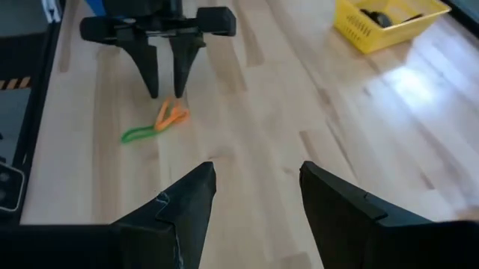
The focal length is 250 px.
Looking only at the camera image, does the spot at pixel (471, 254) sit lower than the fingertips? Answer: Yes.
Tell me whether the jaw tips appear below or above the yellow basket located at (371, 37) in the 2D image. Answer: In the 2D image, the jaw tips are below the yellow basket located at (371, 37).
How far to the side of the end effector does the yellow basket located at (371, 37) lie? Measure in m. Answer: Best guess: 0.193 m to the right.
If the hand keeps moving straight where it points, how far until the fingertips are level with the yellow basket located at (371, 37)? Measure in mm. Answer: 306 mm.
